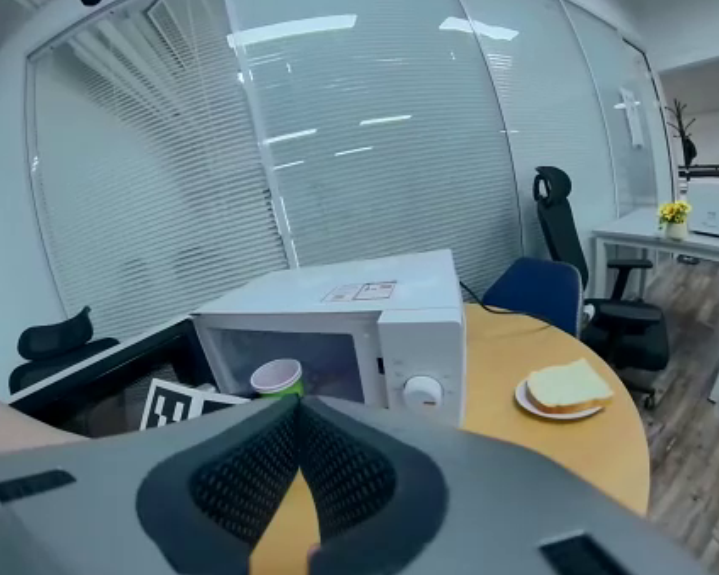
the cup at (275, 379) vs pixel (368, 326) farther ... the cup at (275, 379)
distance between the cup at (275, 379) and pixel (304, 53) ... 1143 millimetres
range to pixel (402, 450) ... 72 millimetres
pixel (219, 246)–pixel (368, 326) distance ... 802 millimetres
